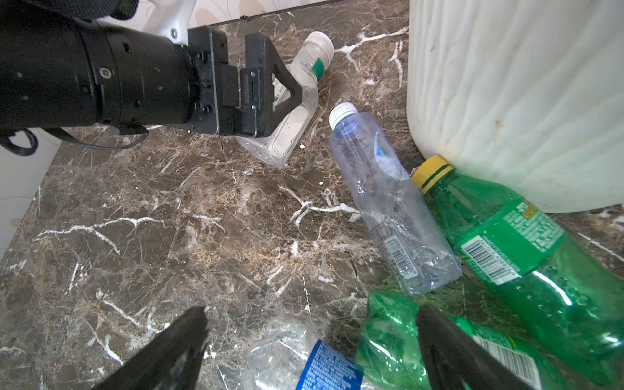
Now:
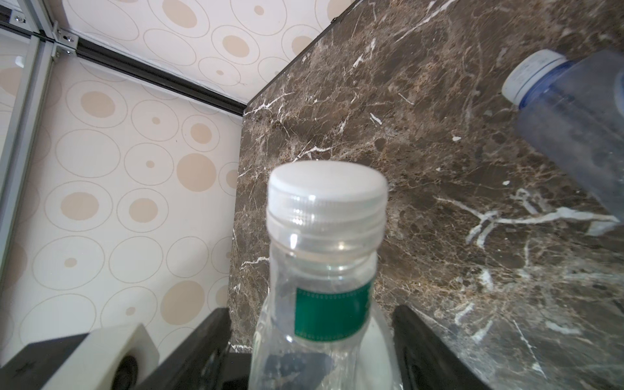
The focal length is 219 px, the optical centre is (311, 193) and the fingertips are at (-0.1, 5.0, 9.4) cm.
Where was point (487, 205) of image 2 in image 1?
[307, 196]
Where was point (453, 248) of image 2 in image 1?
[280, 225]
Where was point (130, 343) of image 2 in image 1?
out of view
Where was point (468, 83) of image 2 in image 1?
[318, 112]
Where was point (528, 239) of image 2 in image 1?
[323, 221]
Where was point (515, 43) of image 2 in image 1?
[346, 98]
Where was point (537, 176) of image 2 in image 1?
[336, 182]
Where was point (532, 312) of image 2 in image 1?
[313, 270]
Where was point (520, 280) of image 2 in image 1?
[312, 249]
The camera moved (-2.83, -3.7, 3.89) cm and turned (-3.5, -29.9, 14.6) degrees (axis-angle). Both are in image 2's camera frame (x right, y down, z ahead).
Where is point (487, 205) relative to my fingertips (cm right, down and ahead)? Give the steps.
Same point in image 1: (307, 196)
Lens distortion: small
Corrected for the turn = (307, 196) rotated by (3.5, 29.9, -14.6) degrees = (429, 167)
Shift in x = 429 - 487 = -58 px
Pixels from centre = 429 - 311 = 118 px
Depth = (focal length · move right - pixels from centre · move ahead) / shift = (219 · (-2.83) - 118 · 3.89) / (-58) = (-619.77 - 459.02) / (-58) = -1078.79 / (-58) = 18.6 cm
Right of the camera = (x - centre x) · depth / focal length = (487 - 311) · 18.6 / 219 = 14.9 cm
Down from the camera = (y - centre y) · depth / focal length = (205 - 193) · 18.6 / 219 = 1.0 cm
From the fingertips = (right, down, depth) - fingertips = (14.9, 1.0, 18.6) - (-0.1, 5.0, 9.4) = (15.0, -4.0, 9.2) cm
Is that point where the fingertips would close? no
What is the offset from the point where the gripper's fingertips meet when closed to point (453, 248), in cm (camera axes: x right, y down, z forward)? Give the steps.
Same point in image 1: (280, 225)
Lens distortion: small
Corrected for the turn = (280, 225) rotated by (3.5, 29.9, -14.6) degrees = (406, 205)
Shift in x = 406 - 453 = -47 px
Pixels from centre = 406 - 311 = 95 px
Depth = (focal length · move right - pixels from centre · move ahead) / shift = (219 · (-2.83) - 95 · 3.89) / (-47) = (-619.77 - 369.55) / (-47) = -989.32 / (-47) = 21.0 cm
Right of the camera ≈ 13.6 cm
Down from the camera ≈ 5.0 cm
From the fingertips = (right, down, depth) - fingertips = (13.6, 5.0, 21.0) - (-0.1, 5.0, 9.4) = (13.7, 0.0, 11.6) cm
Is that point where the fingertips would close? no
